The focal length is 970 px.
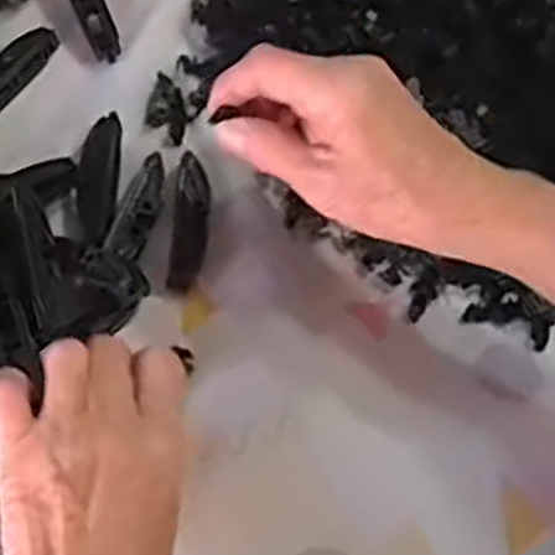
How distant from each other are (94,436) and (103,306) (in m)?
0.110

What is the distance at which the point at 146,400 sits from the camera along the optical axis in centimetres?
41.7

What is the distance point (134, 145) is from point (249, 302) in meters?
0.120

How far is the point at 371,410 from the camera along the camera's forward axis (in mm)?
463

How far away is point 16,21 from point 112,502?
1.075ft

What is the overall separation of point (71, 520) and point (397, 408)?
0.163m

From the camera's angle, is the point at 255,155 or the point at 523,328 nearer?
the point at 255,155

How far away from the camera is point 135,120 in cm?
54.8

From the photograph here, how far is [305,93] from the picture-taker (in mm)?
415

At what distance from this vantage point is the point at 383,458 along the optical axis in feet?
1.490

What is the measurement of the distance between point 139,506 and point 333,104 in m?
0.185

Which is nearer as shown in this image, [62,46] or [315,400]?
[315,400]

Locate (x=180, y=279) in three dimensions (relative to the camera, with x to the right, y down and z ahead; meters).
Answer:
(-0.051, 0.001, 0.505)

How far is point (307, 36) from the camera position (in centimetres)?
54.3

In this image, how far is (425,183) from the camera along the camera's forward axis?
1.347 feet

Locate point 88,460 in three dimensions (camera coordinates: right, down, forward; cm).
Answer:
(-7.7, 7.4, 39.1)

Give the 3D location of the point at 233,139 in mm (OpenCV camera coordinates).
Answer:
(-20, -63, 440)

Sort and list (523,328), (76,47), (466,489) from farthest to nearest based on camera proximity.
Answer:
(76,47)
(523,328)
(466,489)

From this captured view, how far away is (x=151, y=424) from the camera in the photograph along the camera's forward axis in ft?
1.338

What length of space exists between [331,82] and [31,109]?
0.213m

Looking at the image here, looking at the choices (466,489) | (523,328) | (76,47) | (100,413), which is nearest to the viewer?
(100,413)

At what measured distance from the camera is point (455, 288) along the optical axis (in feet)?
1.679

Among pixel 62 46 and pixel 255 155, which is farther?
pixel 62 46
